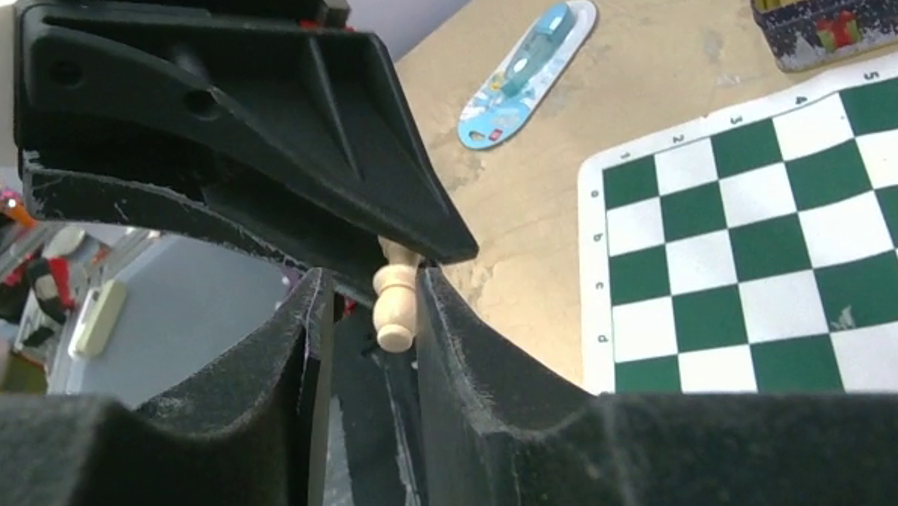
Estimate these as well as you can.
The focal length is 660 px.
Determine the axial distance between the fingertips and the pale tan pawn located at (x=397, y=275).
Roughly 1.4 centimeters ahead of the tips.
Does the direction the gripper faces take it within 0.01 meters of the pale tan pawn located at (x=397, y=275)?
Nope
